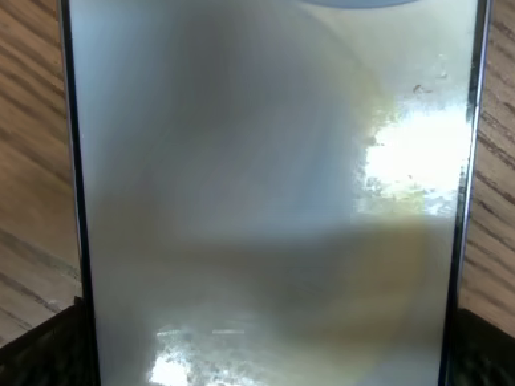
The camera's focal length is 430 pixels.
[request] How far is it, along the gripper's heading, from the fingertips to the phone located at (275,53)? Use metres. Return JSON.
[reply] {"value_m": 0.005}
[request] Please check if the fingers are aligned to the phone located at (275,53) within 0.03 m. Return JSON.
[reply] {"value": false}
